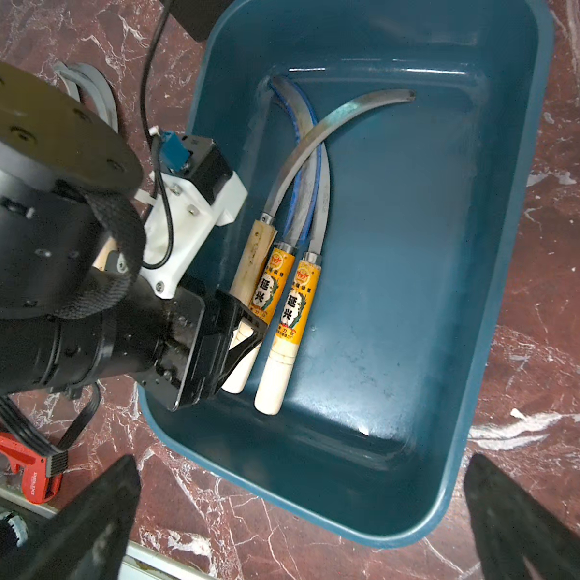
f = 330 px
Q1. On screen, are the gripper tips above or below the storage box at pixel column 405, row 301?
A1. Below

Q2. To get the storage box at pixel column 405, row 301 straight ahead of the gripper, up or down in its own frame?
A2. Down

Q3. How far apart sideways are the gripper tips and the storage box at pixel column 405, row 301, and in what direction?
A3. Right: 8.7 cm

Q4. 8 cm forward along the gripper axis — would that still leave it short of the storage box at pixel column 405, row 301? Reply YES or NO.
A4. YES

